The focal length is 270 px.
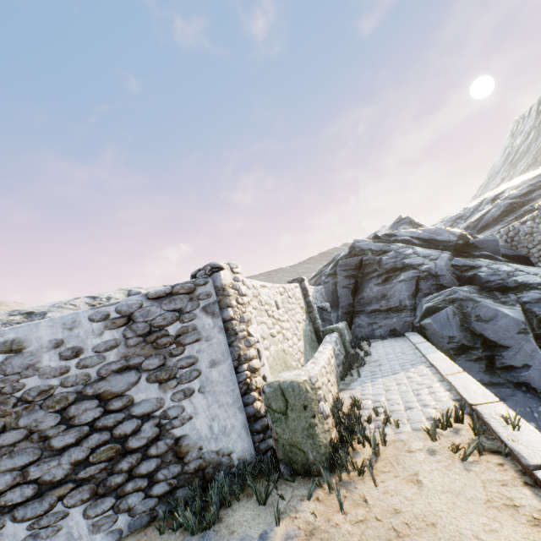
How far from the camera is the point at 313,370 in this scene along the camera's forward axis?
4074mm

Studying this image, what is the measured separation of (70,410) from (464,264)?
12489mm

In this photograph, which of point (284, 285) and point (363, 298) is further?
point (363, 298)

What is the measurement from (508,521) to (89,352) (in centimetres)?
479

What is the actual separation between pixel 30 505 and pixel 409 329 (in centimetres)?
1055

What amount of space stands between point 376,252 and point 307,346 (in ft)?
22.1

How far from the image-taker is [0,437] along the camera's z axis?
3312 millimetres

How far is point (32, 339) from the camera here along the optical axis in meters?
3.64

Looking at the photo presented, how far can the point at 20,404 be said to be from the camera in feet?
11.3

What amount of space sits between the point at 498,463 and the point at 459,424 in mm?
893

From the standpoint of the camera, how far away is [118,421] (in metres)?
3.66

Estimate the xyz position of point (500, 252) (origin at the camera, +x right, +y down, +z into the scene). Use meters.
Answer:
(9.22, -0.73, 10.87)

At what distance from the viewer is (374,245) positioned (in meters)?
13.2

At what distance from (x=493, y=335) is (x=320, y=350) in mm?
5506

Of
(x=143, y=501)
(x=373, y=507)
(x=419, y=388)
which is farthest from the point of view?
(x=419, y=388)

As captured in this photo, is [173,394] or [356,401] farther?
[356,401]

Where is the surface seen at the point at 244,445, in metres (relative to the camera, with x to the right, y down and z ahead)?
(-0.38, 2.57, 3.96)

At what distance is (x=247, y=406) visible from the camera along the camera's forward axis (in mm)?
4055

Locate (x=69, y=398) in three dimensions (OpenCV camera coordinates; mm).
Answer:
(-2657, 1695, 3580)

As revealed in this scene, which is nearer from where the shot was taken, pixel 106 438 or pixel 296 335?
pixel 106 438

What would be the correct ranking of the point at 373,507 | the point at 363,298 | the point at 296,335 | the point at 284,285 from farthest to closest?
the point at 363,298
the point at 284,285
the point at 296,335
the point at 373,507

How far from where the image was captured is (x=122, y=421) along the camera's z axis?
3.67m

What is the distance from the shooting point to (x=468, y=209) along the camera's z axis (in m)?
20.7
